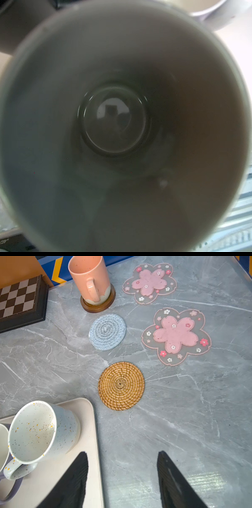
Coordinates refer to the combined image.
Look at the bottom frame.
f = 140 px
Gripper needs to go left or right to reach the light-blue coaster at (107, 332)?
Left.
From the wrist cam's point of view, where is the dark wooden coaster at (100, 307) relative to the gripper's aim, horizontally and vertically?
Left by 5.8 cm; up by 7.4 cm.
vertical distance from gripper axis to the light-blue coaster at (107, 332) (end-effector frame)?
Up by 1.9 cm.
